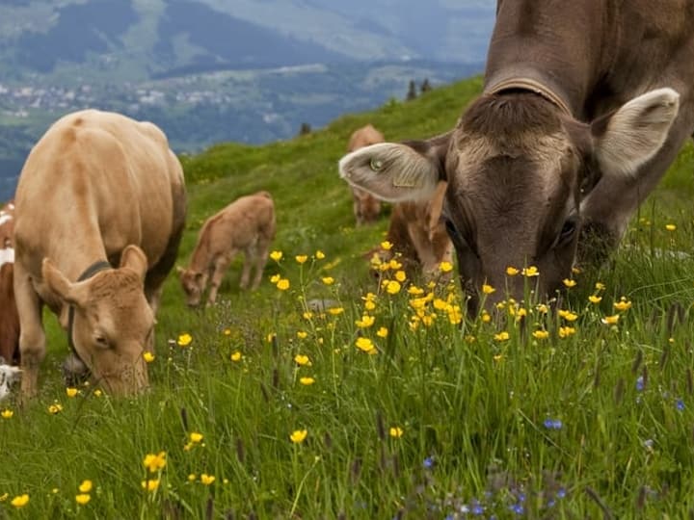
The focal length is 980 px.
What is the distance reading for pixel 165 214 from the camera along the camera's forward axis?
11.9 meters

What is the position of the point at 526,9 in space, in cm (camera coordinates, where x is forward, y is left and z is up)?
(639, -118, 164)

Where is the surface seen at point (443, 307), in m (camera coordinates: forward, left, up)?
(3.72, -0.37, -0.18)

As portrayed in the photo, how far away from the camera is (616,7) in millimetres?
6539

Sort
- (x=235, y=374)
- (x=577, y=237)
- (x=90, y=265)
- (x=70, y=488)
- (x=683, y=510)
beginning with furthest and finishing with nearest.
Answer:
(x=90, y=265)
(x=577, y=237)
(x=235, y=374)
(x=70, y=488)
(x=683, y=510)

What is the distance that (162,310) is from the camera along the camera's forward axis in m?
18.5

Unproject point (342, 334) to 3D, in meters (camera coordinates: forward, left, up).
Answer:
(4.22, 0.02, -0.32)

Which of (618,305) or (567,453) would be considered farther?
(618,305)

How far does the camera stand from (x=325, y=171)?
31977 mm

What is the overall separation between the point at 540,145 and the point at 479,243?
633mm

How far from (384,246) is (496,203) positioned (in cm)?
64

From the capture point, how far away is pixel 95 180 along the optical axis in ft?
32.6

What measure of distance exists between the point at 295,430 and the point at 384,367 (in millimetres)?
404

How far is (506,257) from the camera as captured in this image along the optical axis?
16.5ft

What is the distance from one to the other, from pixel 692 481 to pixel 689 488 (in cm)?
2

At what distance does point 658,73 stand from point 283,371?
13.9 feet

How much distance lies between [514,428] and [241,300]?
858 cm

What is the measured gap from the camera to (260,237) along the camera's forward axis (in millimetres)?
24054

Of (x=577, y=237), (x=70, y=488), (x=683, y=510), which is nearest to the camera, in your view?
(x=683, y=510)

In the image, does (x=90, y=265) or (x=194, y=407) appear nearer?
(x=194, y=407)

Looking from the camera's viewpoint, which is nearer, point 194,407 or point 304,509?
point 304,509

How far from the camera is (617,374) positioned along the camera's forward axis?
3357 millimetres

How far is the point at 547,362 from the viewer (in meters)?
3.30
